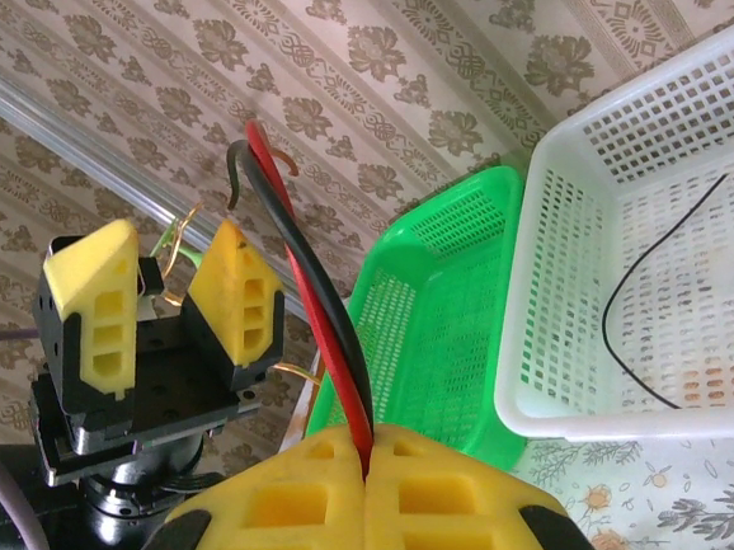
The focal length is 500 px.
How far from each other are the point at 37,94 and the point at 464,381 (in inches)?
30.28

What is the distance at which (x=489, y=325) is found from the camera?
0.592 meters

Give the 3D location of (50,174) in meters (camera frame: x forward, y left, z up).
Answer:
(0.778, 0.510, 0.161)

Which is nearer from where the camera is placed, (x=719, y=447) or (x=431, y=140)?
(x=719, y=447)

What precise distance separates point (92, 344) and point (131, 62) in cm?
61.2

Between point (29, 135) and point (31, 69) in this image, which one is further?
point (29, 135)

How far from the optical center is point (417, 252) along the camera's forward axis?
0.731 metres

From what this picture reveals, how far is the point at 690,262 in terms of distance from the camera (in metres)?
0.437

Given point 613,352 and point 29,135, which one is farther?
point 29,135

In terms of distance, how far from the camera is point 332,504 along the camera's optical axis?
6.6 centimetres

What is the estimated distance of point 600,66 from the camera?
0.489 m

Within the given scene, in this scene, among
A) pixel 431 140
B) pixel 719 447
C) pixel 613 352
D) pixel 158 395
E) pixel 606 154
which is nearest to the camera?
pixel 158 395

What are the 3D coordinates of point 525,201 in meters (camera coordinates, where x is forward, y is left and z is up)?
(0.498, -0.158, 0.074)

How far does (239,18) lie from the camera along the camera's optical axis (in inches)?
21.95

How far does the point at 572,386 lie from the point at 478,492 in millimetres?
382

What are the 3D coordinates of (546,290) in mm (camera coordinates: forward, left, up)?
(449, -162, -14)

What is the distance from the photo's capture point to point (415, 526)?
0.061 meters

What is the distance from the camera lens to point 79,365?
17.4 cm

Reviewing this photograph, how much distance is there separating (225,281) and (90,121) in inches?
28.01

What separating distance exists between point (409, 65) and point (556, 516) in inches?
21.72

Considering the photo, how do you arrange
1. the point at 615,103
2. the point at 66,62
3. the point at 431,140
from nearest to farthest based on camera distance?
1. the point at 615,103
2. the point at 431,140
3. the point at 66,62

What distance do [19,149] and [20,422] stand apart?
416mm

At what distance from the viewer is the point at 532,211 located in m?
0.484
